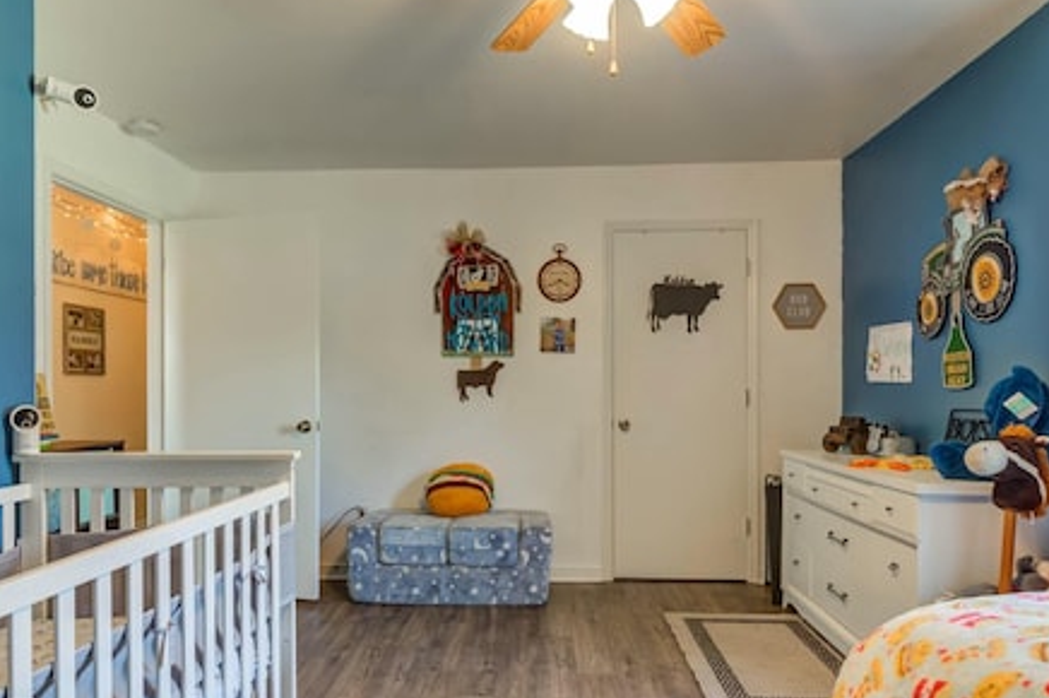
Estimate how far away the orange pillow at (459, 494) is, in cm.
349.4
